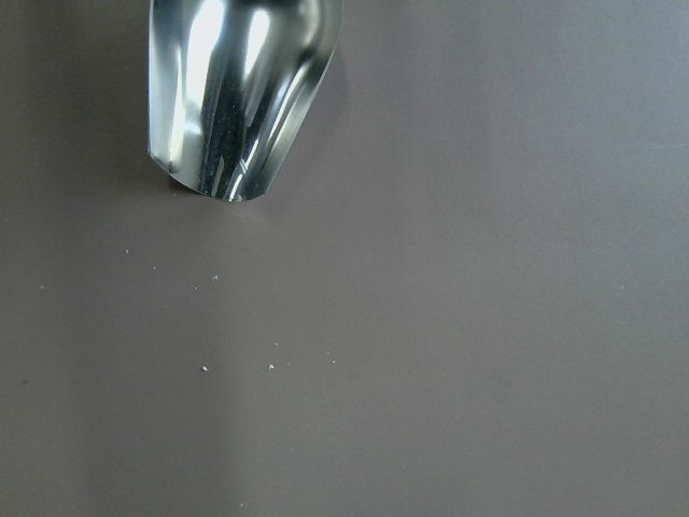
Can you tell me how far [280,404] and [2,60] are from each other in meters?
0.26

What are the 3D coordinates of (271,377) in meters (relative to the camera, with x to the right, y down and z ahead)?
(-0.045, 0.073, 0.301)

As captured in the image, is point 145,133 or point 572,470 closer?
point 145,133

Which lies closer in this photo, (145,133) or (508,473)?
(145,133)

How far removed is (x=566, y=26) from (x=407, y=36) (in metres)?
0.10

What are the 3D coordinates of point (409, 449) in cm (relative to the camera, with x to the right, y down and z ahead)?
(3.9, 11.9, 30.7)

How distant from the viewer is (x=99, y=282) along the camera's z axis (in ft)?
0.96

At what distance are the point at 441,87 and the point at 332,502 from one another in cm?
26.0

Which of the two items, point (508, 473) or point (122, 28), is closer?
point (122, 28)

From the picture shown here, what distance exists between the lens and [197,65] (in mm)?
265

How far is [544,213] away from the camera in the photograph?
303mm

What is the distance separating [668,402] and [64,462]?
14.74 inches

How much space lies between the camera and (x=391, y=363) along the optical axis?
30.4cm

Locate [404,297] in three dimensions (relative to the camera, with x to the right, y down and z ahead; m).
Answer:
(0.035, 0.025, 0.302)

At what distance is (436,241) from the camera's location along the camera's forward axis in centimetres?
30.1

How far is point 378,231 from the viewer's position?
299 millimetres

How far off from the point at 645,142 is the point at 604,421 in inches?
6.87

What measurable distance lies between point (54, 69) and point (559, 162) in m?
0.30

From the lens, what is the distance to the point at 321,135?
0.29m

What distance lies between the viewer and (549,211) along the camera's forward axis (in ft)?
0.99

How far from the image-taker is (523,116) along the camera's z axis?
0.30 metres
